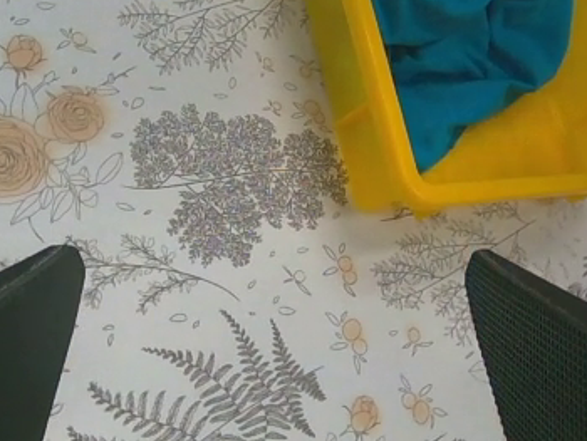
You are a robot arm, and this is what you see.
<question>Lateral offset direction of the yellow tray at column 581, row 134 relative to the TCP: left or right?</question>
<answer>right</answer>
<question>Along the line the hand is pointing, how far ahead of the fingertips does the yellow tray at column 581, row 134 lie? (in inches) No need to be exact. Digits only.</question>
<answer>10</answer>
